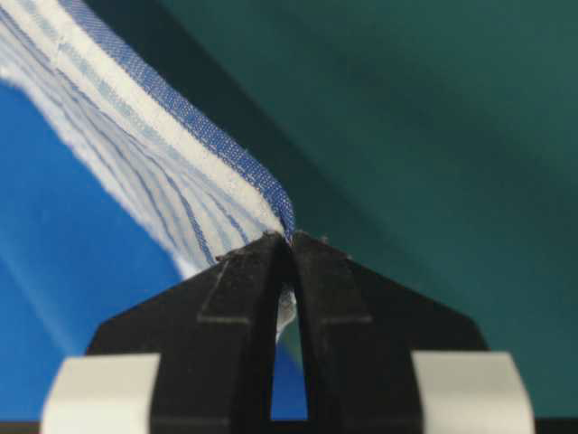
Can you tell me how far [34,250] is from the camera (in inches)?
17.03

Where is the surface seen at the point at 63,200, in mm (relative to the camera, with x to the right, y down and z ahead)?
(-169, -19, 447)

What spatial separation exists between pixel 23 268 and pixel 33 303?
29 mm

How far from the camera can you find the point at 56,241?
44.0cm

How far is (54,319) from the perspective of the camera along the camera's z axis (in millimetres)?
411

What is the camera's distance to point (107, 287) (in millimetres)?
432

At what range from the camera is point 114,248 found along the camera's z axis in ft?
1.472

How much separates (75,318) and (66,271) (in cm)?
3.8

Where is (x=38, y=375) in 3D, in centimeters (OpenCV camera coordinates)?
(-16.4, 9.9, 38.9)

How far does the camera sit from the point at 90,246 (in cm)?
44.5

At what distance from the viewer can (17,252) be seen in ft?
1.408

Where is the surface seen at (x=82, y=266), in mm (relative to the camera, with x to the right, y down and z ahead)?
(-151, 30, 436)

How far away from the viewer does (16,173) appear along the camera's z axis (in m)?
0.436

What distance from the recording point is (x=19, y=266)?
0.425 meters
